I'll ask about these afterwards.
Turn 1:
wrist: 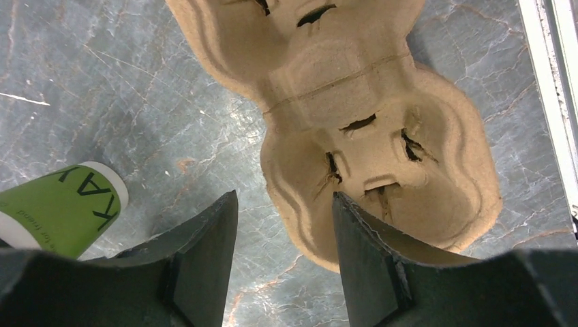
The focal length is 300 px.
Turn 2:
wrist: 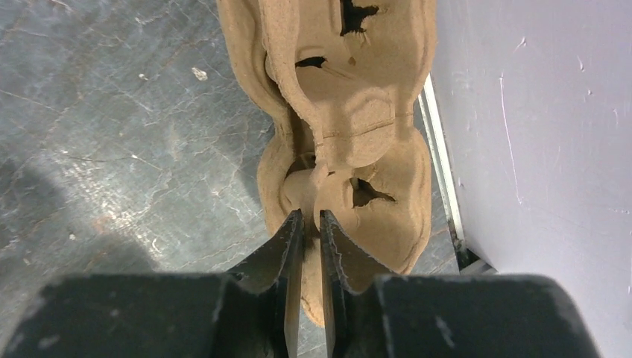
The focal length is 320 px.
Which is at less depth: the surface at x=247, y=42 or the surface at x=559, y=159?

The surface at x=247, y=42

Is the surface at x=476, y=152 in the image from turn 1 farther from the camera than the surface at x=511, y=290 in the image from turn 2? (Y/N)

Y

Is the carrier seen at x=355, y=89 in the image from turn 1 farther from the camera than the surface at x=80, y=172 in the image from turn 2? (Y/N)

N

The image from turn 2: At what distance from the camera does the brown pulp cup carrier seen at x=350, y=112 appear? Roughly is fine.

148 mm

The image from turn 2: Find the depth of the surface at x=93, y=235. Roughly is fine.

227 mm

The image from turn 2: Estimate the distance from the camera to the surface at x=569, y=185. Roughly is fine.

225 mm

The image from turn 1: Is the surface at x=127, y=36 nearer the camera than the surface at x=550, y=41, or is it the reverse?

The surface at x=550, y=41

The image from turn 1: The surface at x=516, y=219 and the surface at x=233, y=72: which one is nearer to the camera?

The surface at x=233, y=72

